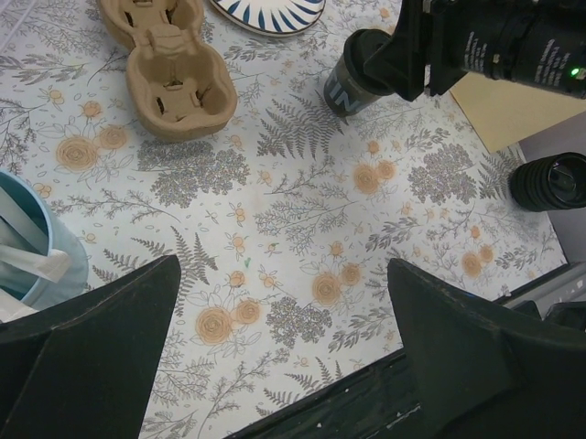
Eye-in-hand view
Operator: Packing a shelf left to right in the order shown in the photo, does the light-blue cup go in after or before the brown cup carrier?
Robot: Before
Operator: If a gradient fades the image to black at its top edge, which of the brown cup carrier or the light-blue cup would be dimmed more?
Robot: The brown cup carrier
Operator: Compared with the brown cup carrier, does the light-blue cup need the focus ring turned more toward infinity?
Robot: No
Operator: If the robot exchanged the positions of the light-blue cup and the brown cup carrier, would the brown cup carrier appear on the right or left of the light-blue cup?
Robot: Left
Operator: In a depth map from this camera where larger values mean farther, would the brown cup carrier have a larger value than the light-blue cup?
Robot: Yes
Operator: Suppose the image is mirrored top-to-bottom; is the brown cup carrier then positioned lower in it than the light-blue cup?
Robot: Yes
